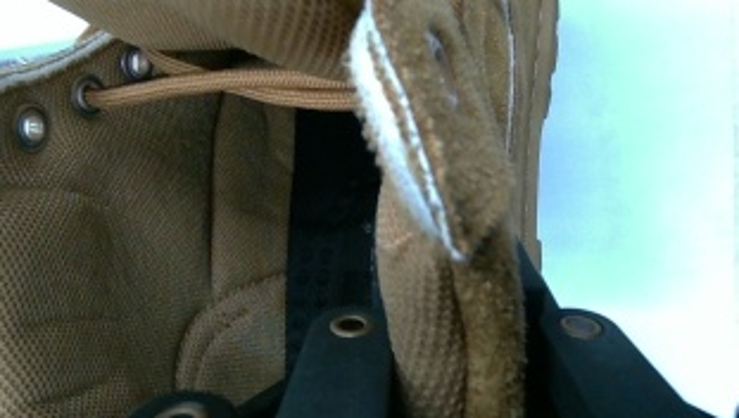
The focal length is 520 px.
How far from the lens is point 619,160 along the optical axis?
11.48 inches

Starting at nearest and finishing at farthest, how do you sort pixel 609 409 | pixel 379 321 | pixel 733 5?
pixel 609 409 → pixel 379 321 → pixel 733 5

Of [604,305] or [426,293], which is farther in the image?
[604,305]

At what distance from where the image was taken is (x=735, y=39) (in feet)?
0.896

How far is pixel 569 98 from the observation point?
0.984 feet

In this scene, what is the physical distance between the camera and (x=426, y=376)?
68mm

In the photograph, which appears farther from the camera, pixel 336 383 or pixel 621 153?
pixel 621 153

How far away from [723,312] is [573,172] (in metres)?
0.112

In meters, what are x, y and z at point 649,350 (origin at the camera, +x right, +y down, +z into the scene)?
(0.161, 0.081, 0.288)

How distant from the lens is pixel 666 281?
0.285 meters

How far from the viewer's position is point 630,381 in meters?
0.061

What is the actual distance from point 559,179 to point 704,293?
0.101 metres

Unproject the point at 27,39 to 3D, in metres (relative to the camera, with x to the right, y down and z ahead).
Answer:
(-0.283, -0.141, 0.438)

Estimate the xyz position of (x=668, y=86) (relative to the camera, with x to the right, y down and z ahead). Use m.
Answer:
(0.169, -0.069, 0.282)

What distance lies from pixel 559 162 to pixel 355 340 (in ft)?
0.854

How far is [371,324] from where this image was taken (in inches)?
3.05

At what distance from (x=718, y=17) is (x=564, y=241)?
14.8 centimetres

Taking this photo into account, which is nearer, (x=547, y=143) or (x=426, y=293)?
(x=426, y=293)

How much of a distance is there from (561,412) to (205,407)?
4.4 centimetres

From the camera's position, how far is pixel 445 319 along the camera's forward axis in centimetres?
6.6

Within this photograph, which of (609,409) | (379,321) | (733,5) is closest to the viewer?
(609,409)

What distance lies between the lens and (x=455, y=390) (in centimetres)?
6.7

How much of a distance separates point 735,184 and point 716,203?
14 millimetres
